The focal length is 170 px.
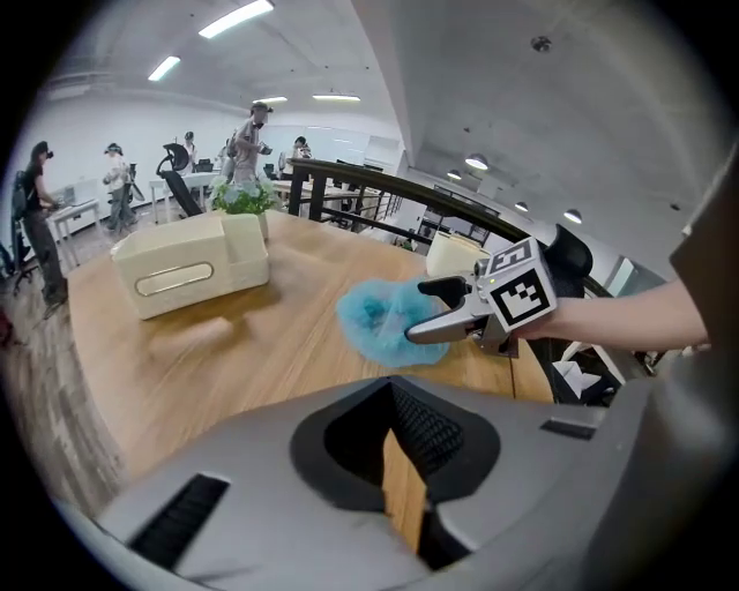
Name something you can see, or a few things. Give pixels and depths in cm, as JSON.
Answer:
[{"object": "cap", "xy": [380, 324], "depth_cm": 24.0}]

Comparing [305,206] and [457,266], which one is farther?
[305,206]

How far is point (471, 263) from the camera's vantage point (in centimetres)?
44.0

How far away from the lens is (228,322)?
19.5cm

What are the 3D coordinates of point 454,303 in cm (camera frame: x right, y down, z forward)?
(12.2, 2.3, 28.2)

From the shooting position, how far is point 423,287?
0.931 feet

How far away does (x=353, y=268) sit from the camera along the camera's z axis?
1.394 ft

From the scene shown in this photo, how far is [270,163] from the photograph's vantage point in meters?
3.793

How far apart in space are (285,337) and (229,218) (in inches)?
9.02

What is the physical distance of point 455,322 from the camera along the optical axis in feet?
0.586

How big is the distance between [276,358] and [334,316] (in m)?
0.109

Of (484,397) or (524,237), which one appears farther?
(524,237)

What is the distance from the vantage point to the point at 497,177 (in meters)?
4.264

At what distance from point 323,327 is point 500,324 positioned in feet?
0.765

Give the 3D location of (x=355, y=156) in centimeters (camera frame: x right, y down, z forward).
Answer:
(-73.3, -356.5, 395.1)

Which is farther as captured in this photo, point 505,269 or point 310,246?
point 310,246

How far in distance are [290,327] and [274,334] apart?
2.5 cm

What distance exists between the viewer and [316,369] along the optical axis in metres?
0.190
